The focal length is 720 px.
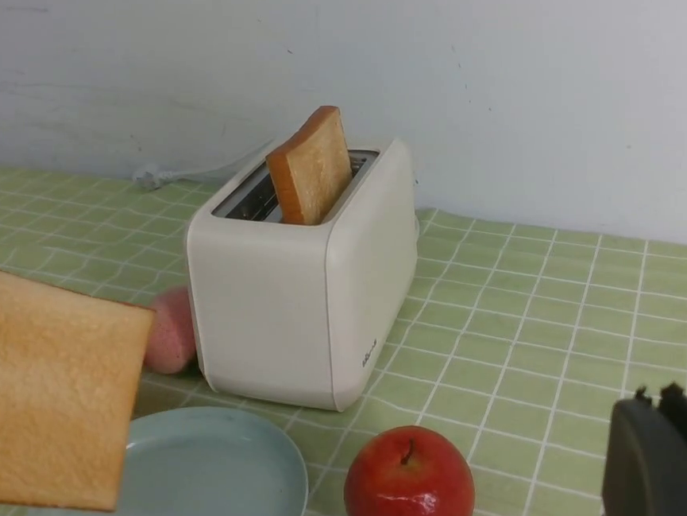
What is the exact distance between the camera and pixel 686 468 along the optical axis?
88 mm

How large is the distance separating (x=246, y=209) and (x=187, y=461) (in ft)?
0.629

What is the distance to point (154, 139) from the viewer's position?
1.012 metres

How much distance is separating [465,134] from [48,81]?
0.605 m

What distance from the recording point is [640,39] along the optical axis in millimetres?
686

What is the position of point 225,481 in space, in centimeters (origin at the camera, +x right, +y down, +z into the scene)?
(-8.4, 16.0, 51.6)

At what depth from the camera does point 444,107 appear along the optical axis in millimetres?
806

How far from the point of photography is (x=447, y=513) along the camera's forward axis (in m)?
0.414

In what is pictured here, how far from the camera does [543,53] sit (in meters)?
0.731

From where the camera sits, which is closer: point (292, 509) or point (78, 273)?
point (292, 509)

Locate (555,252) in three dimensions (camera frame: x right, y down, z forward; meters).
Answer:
(0.230, -0.006, 0.772)

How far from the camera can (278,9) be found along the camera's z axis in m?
0.835

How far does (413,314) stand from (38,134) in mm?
704

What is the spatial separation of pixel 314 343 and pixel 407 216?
0.185m

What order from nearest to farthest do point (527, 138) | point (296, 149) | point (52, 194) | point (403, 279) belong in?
1. point (296, 149)
2. point (403, 279)
3. point (527, 138)
4. point (52, 194)

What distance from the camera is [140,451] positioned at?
0.550 m

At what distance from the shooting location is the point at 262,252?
495 millimetres

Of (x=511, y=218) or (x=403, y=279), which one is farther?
(x=511, y=218)

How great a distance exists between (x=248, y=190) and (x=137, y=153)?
1.741ft

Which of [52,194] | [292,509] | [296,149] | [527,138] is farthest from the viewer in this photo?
[52,194]

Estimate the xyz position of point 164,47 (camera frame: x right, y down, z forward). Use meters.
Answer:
(-0.225, -0.265, 0.928)

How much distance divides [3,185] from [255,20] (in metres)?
0.471

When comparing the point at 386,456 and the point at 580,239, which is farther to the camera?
the point at 580,239
